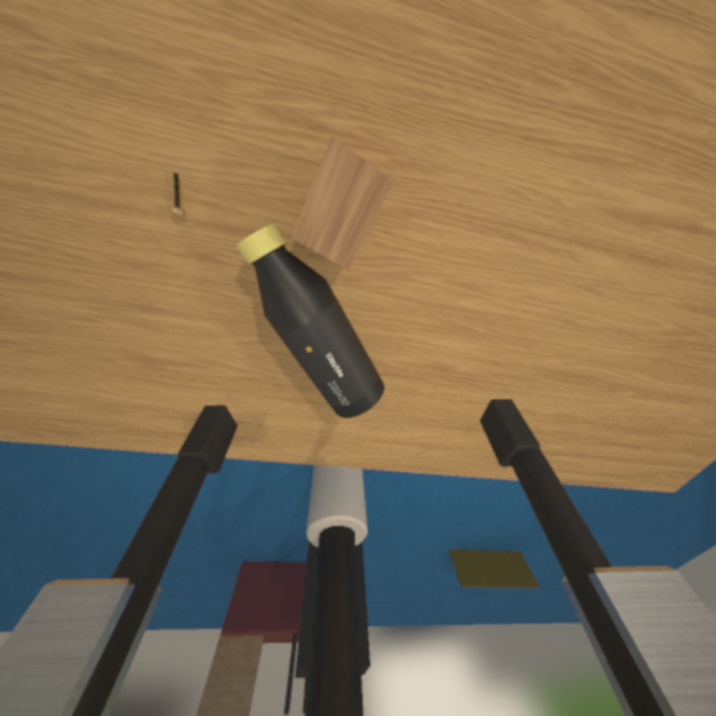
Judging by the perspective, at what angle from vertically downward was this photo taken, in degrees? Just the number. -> 28
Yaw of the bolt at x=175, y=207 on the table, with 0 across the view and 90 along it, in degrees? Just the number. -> 74
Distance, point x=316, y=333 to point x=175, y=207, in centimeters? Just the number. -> 13.3
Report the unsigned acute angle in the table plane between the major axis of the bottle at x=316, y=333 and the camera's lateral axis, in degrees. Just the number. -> 63
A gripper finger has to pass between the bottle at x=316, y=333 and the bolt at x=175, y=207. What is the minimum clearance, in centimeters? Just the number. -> 4.9
